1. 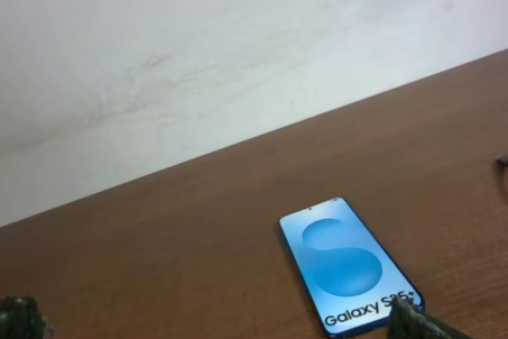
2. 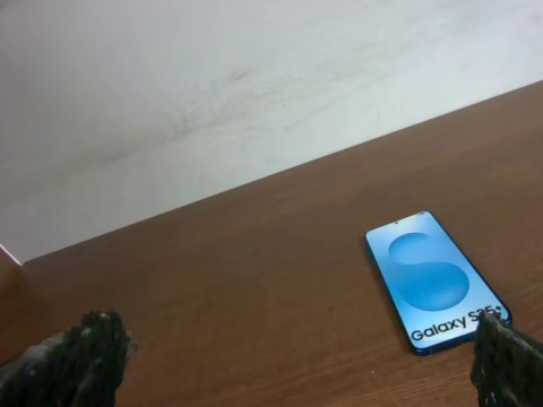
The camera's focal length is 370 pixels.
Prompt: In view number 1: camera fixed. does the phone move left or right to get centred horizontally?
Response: left

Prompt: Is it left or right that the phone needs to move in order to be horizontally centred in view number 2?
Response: left

